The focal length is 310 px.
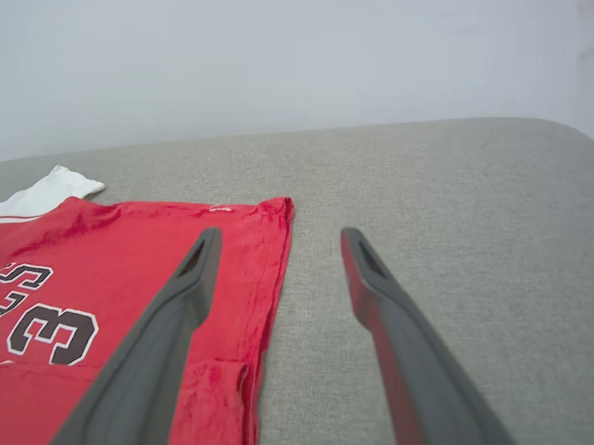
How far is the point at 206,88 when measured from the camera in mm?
567

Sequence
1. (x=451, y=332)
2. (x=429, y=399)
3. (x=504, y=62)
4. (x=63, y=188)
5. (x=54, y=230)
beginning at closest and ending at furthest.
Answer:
(x=429, y=399), (x=451, y=332), (x=54, y=230), (x=63, y=188), (x=504, y=62)

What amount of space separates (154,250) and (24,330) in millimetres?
123

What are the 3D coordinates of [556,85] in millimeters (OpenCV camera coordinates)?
(442, -234, 523)

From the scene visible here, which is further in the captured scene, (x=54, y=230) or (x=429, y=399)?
(x=54, y=230)

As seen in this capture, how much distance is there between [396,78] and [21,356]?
61.7 cm

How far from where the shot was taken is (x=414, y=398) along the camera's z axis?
0.059 metres

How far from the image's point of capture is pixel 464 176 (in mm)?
321

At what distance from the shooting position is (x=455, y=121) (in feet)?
1.389

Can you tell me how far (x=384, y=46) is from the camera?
49.9 centimetres

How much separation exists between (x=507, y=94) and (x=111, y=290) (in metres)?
0.664

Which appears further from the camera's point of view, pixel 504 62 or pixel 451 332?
pixel 504 62

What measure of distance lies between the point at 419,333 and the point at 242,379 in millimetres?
159

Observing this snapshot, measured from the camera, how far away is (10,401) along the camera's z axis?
0.204m

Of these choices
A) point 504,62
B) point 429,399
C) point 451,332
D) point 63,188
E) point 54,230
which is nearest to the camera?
point 429,399

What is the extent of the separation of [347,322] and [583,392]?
144 mm

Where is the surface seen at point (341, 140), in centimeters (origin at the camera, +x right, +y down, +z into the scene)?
(5.8, -10.9, 40.5)

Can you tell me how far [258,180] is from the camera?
1.149ft

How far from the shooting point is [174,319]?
7.1cm

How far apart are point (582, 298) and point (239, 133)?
0.573 meters

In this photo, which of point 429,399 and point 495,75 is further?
point 495,75

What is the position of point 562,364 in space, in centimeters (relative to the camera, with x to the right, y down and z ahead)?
(16.6, 8.9, 19.3)

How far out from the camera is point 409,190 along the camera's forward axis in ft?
1.020
